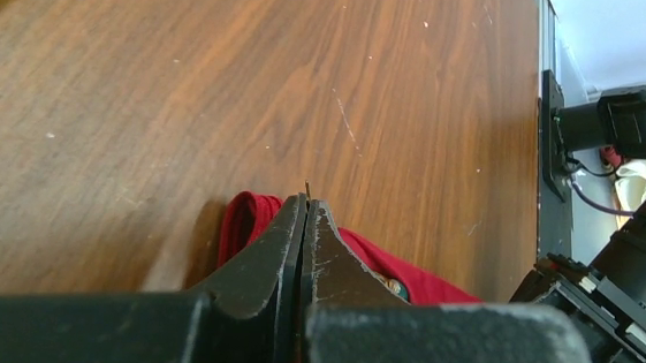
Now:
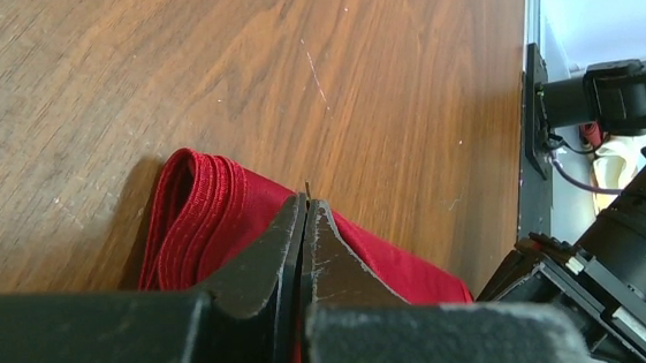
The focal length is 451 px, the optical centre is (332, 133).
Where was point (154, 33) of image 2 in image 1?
[217, 95]
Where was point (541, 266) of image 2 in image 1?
[557, 285]
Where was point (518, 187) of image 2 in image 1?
[537, 210]
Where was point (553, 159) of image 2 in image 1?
[572, 182]
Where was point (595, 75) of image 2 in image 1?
[609, 101]
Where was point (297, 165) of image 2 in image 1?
[332, 199]
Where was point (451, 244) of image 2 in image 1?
[472, 267]
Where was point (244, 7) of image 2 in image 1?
[285, 65]
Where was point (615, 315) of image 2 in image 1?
[628, 330]
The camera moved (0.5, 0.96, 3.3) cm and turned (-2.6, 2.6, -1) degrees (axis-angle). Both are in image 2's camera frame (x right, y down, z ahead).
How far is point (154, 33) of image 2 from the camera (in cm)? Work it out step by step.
In image 1: (217, 95)
Lens distortion: small
With the camera's turn undone = (217, 95) rotated by (2.6, -2.6, 1) degrees = (195, 71)
Disparity in x = 195 - 154 = 41 px
Pixels from centre = 195 - 332 = -137 px
Depth = (focal length * move right - pixels from centre * move ahead) / disparity = (451 * 0.5 - (-137) * 3.3) / 41 = (225.5 - (-452.1)) / 41 = 677.6 / 41 = 16.5 cm
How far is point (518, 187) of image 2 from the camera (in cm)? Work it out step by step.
In image 1: (537, 210)
Lens distortion: small
With the camera's turn undone = (537, 210) rotated by (2.6, -2.6, 1) degrees = (510, 191)
Disparity in x = 510 - 518 = -8 px, too small to triangulate
Estimated depth ~ 51.2 cm
